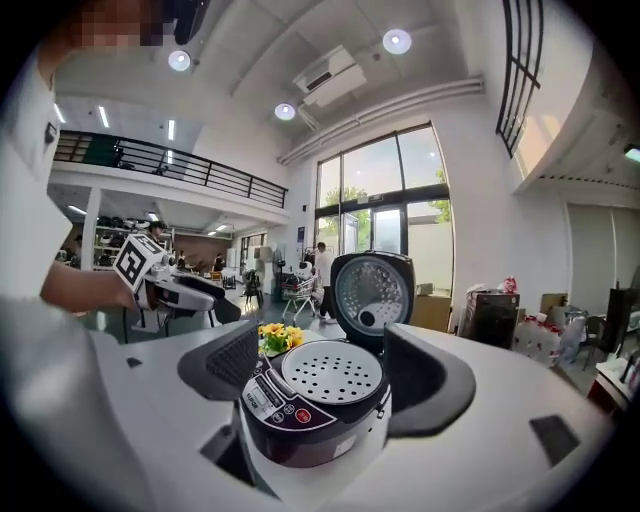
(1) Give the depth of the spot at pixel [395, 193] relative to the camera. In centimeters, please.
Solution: approx. 299.0 cm
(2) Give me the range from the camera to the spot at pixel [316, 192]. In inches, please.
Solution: approx. 178.4 in
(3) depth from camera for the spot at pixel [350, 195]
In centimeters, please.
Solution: approx. 381.7 cm
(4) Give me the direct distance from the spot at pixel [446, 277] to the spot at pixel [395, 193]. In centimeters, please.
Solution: approx. 200.2 cm
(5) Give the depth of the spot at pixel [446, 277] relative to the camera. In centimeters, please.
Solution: approx. 233.4 cm
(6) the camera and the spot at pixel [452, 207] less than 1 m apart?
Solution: no
